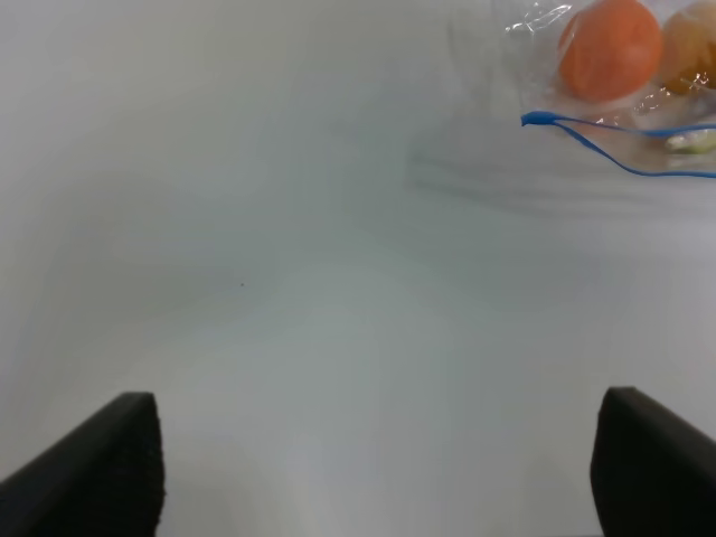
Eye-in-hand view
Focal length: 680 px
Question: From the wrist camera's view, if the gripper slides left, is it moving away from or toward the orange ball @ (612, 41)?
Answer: Away from.

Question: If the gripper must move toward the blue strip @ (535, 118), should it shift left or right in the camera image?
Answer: Right.

